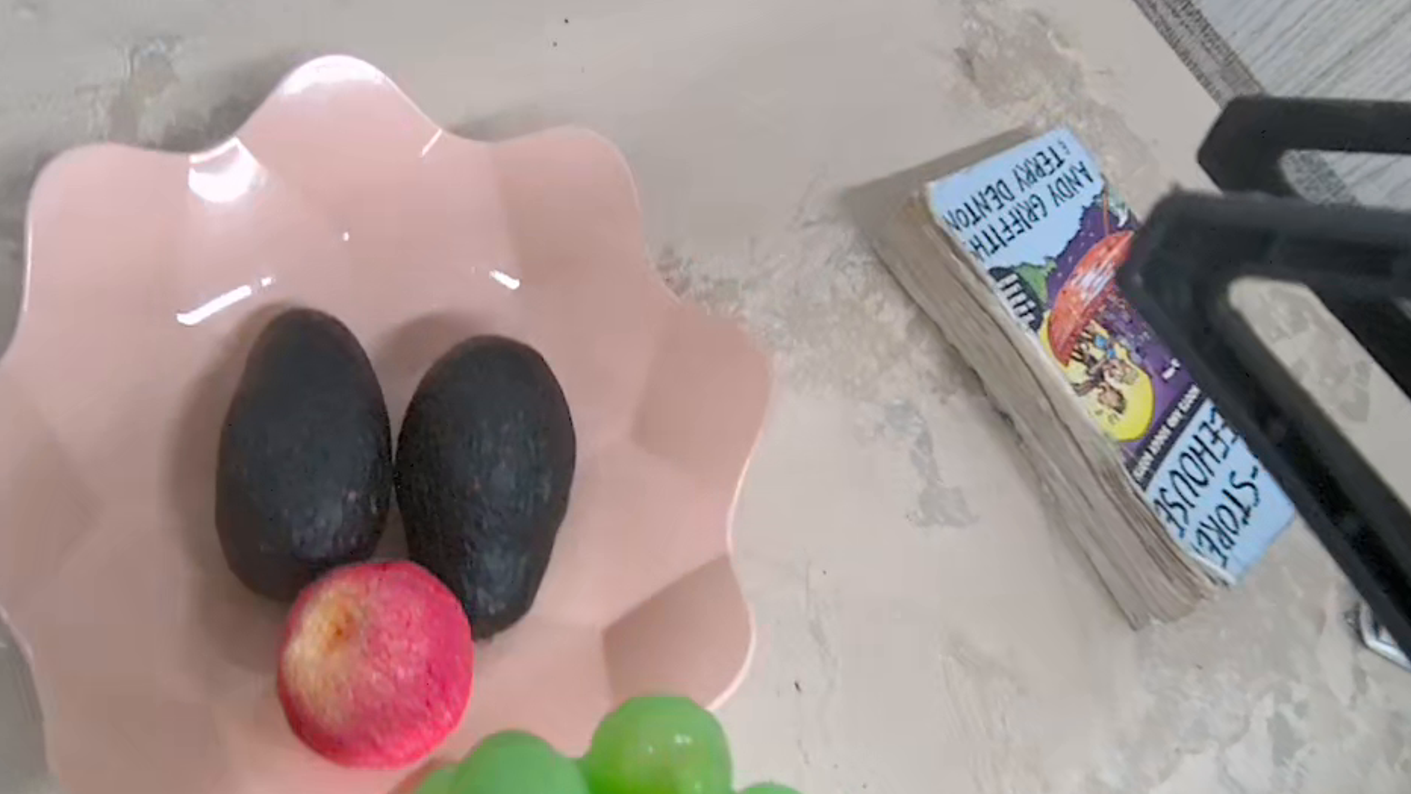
Let me know whether the red apple at (373, 665) exceeds 0.1 m in width. -> No
hey which is further back, the red apple at (373, 665) or the paperback book at (1099, 347) -> The paperback book
Estimate how far from the lens the pale pink scalloped fruit bowl at (350, 138) is. Round it. -> 0.37 m
